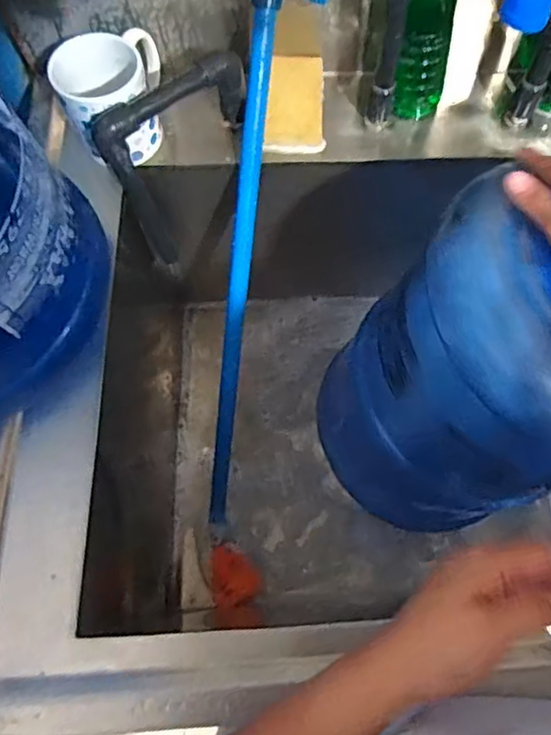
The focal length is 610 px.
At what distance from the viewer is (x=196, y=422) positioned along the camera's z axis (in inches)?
33.70

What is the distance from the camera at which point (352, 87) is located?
64.2 centimetres

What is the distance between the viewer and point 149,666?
46.9cm

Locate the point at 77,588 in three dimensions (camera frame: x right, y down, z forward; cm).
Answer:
(-14.7, 16.6, 49.2)

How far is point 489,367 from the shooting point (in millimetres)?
406

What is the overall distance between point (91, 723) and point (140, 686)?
0.120ft

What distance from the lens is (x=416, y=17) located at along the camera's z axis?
0.504 m

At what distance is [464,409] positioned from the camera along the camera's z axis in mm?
448

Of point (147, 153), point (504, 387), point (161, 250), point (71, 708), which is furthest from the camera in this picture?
point (161, 250)

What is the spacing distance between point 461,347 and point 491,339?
0.085 feet

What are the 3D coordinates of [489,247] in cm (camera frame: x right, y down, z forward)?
(15.0, -8.4, 40.5)

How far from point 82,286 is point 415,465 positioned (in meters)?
0.326

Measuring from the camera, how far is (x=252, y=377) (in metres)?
0.873

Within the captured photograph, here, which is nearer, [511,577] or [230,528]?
[511,577]

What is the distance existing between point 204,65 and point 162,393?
443 millimetres

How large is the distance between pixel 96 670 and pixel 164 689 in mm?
51

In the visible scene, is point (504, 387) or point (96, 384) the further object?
point (96, 384)

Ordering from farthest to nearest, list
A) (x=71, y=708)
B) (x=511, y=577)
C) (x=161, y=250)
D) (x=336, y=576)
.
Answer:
1. (x=336, y=576)
2. (x=161, y=250)
3. (x=71, y=708)
4. (x=511, y=577)

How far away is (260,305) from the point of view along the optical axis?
0.905 metres

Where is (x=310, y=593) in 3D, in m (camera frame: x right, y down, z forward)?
(0.048, 0.287, 0.802)

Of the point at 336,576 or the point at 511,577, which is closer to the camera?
the point at 511,577

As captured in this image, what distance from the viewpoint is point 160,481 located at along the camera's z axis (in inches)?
32.44

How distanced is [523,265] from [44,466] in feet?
1.318
